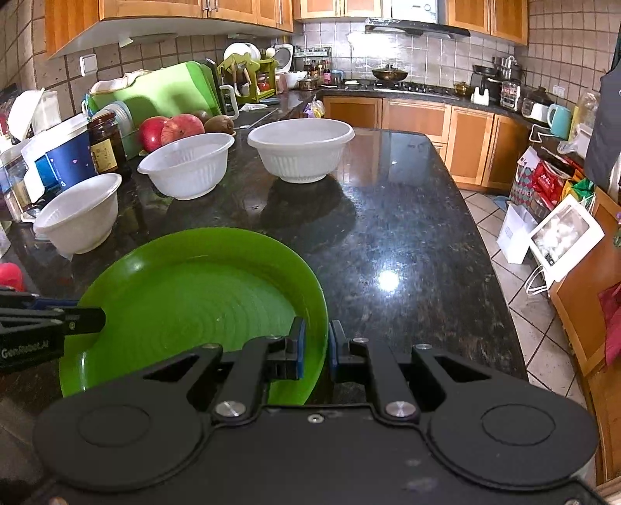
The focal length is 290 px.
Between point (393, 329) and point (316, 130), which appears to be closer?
point (393, 329)

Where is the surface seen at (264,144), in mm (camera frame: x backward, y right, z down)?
(-300, -61, -124)

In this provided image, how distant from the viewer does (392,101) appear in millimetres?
2137

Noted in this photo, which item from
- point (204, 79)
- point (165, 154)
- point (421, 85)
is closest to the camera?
point (165, 154)

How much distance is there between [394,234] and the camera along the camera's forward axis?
0.263 m

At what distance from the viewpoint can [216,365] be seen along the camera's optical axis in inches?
3.14

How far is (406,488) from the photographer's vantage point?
3.5 cm

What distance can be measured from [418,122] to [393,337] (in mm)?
2502

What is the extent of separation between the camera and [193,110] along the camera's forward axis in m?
0.595

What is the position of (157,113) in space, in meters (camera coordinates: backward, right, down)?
(-0.596, -0.415, -0.369)

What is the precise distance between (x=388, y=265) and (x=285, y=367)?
0.153 metres

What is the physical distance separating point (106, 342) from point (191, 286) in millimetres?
75

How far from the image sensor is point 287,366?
96mm

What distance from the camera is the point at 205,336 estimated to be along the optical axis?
0.158m

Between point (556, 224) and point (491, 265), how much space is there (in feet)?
4.321

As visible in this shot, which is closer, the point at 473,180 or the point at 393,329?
the point at 393,329

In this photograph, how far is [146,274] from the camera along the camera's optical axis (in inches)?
7.65

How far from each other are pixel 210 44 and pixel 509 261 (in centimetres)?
254.6

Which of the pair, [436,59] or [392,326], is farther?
[436,59]

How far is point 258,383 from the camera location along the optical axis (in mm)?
67

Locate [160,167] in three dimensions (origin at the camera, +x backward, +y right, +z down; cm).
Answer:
(-34.6, -22.0, -12.3)

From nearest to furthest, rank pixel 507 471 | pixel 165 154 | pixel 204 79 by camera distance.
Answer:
pixel 507 471, pixel 165 154, pixel 204 79

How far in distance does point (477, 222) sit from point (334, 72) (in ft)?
6.175
